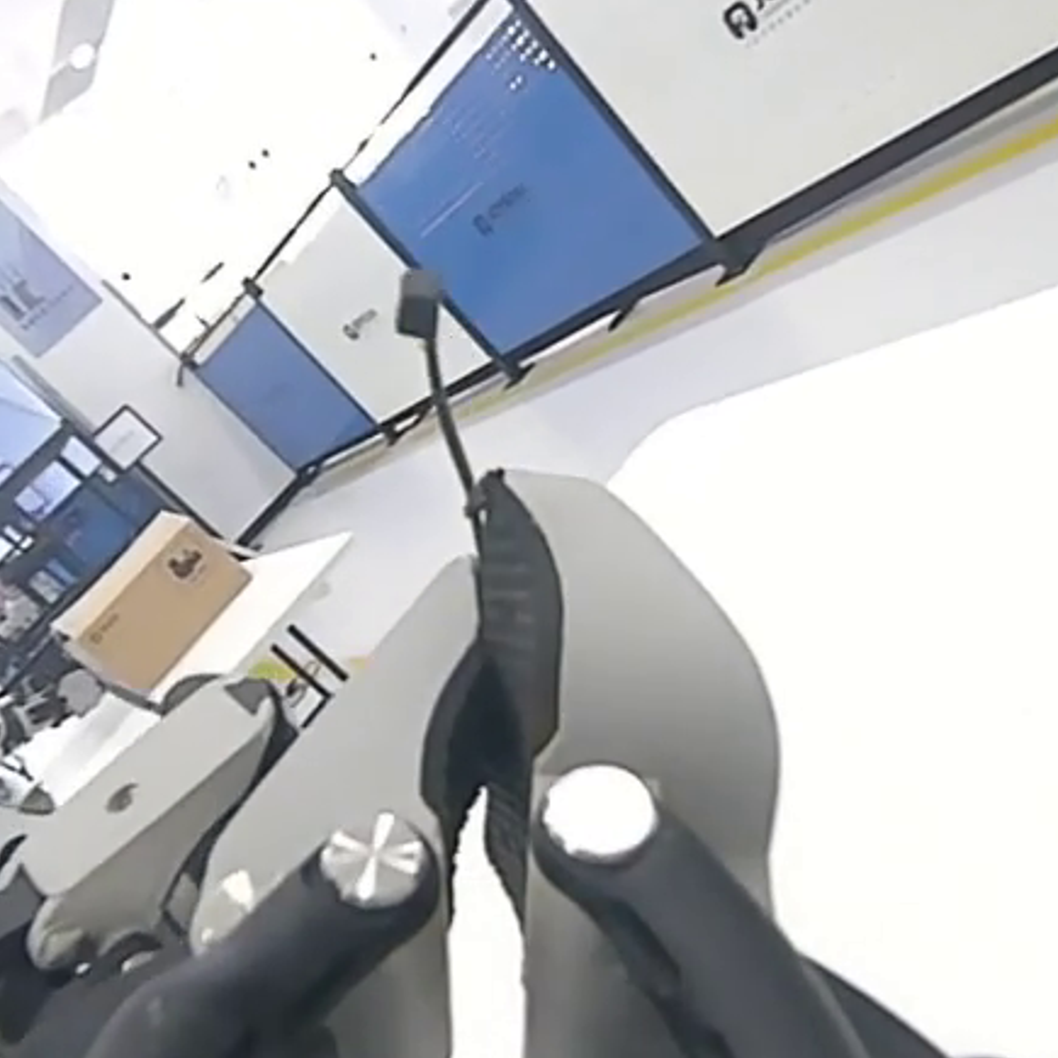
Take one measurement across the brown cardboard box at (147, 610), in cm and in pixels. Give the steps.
Actual size ~ 27.3 cm
Opposite edges: (93, 670), (212, 539)
Apparent size = sqrt((212 - 93)**2 + (670 - 539)**2) = 177 px
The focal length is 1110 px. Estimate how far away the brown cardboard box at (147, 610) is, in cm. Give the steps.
Distance from the camera = focal length * actual size / apparent size = 1110 * 27.3 / 177 = 171.2 cm
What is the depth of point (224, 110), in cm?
665.3
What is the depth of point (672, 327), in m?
3.016
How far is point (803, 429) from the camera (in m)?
0.579
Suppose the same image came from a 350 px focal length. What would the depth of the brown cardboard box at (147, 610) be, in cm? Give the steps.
Distance from the camera = focal length * actual size / apparent size = 350 * 27.3 / 177 = 54.0 cm
